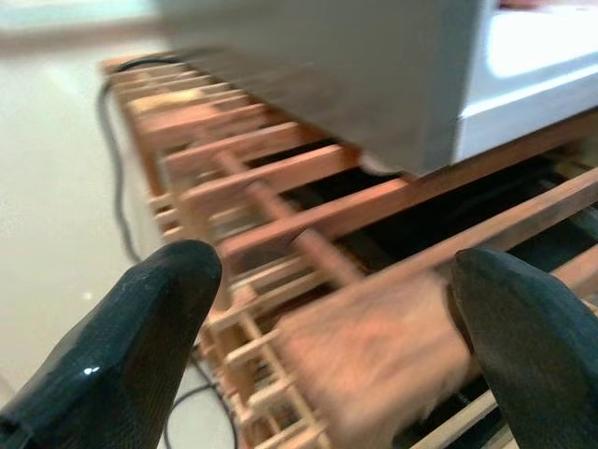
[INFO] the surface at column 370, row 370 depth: 89 mm
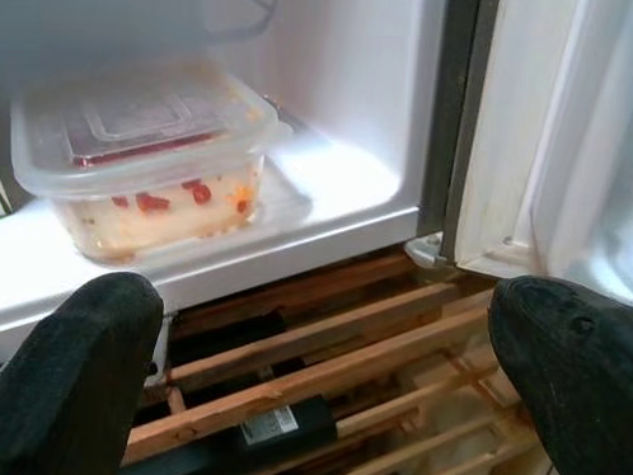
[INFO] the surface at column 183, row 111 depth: 299 mm
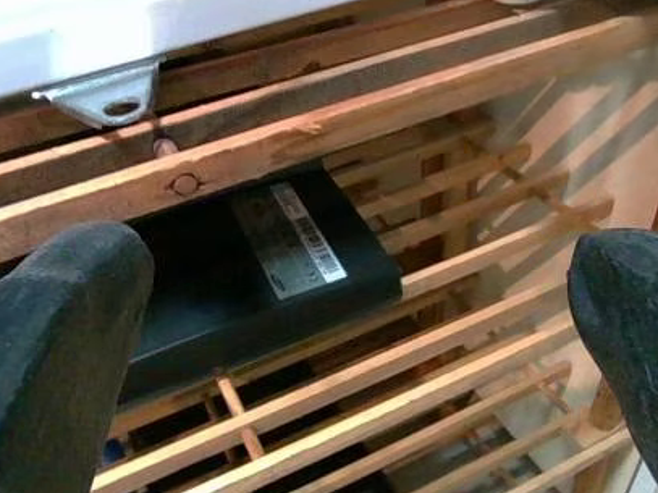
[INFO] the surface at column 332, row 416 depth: 397 mm
